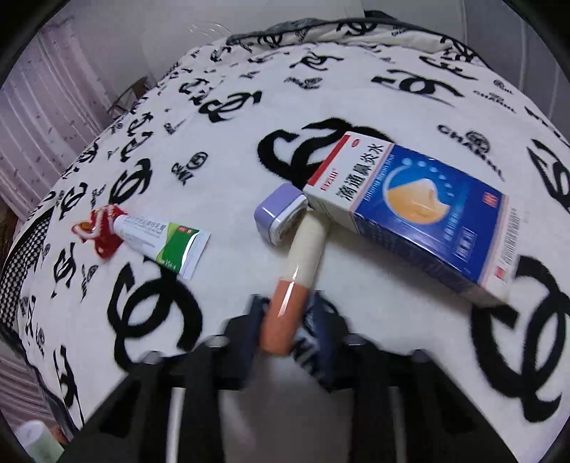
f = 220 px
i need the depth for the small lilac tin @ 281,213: 4.6 inches.
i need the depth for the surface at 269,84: 10.3 inches.
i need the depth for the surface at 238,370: 2.6 inches.
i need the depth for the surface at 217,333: 4.3 inches.
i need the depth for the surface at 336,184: 4.2 inches.
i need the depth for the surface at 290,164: 6.2 inches.
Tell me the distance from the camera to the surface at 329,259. 4.5 inches.
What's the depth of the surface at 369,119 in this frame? 6.3 inches.
